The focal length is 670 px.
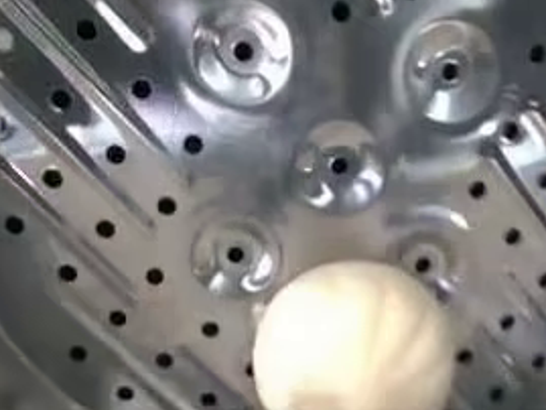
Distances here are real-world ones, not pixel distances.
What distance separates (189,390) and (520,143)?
0.542ft

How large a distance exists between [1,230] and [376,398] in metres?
0.146

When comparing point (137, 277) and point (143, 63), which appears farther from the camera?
point (137, 277)

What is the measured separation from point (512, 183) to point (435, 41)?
0.201 feet

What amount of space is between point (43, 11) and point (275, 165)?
90 millimetres

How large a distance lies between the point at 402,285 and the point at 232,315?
0.226ft

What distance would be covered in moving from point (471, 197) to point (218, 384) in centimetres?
12.9

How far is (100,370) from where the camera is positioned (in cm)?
26.7

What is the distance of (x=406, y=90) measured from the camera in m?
0.237

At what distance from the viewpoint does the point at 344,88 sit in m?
0.237

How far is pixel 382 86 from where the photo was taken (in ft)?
0.777

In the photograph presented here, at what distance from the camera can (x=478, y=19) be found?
23.0cm

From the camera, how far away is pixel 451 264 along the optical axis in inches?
10.02

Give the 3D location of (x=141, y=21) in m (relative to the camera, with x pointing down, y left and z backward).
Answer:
(-0.060, 0.042, -0.233)

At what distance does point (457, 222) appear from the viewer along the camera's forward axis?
250 mm

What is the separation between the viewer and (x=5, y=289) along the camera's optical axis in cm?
25.4

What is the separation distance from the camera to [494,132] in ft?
0.789

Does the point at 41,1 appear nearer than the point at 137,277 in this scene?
Yes

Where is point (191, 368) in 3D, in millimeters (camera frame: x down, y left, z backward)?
(67, 32, -273)

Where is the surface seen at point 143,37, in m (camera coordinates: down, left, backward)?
(-0.055, 0.042, -0.234)
